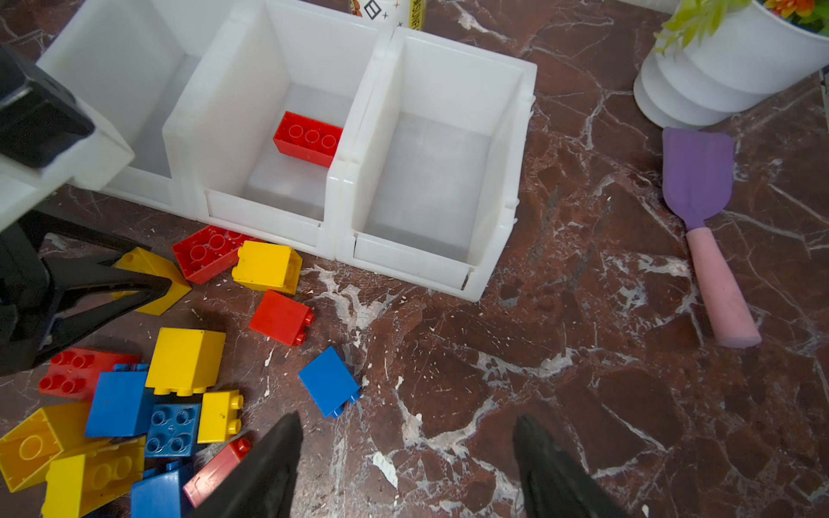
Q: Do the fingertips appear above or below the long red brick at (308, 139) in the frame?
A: Below.
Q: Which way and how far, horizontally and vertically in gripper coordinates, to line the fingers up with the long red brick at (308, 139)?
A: Left: 3.7 in; up: 2.4 in.
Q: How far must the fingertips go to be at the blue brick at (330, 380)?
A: 5.8 in.
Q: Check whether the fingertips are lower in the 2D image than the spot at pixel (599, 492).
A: No.
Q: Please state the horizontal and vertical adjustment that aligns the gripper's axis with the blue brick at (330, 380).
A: Left: 2.3 in; down: 3.6 in.
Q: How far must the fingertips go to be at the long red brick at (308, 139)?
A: 10.1 in.
